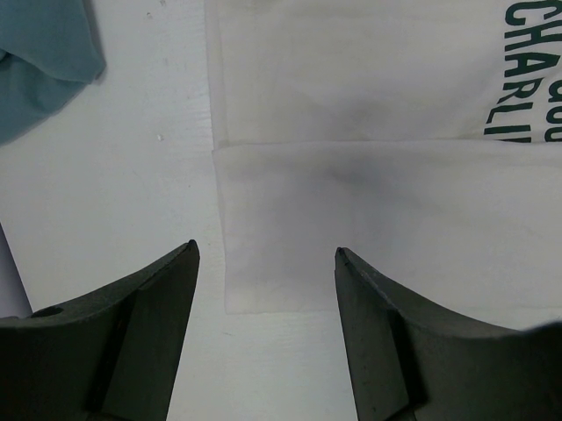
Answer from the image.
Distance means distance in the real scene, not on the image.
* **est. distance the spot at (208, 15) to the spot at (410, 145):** 16.2 cm.
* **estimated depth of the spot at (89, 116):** 25.5 cm.
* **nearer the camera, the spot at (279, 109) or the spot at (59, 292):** The spot at (279, 109).
